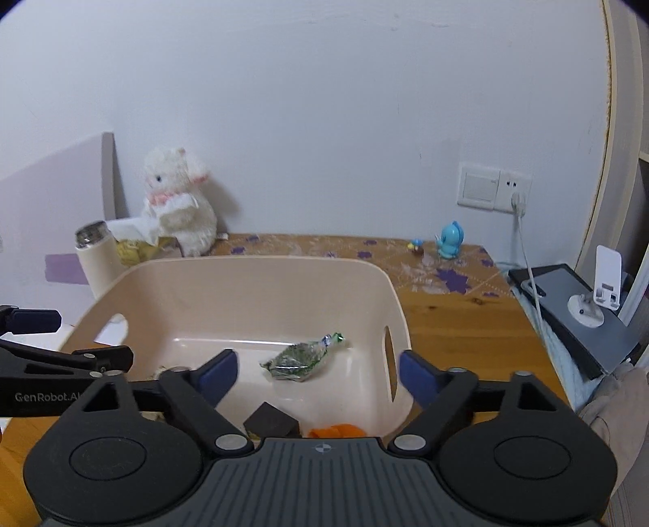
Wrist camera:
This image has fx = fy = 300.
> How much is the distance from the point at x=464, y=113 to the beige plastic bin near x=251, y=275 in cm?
Roughly 50.0 cm
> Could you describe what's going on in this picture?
A black robotic gripper is in the foreground, facing a wooden table against a plain pale wall. Several household objects sit on and around the table, including a large open container with a few small items inside. To the right there is a white stand and a cable plugged into the wall.
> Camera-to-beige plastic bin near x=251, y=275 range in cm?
Roughly 32.9 cm
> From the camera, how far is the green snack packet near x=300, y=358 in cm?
Roughly 32.4 cm
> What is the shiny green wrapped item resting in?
It is lying inside the beige plastic bin.
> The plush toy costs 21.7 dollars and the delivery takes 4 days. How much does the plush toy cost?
21.7 dollars
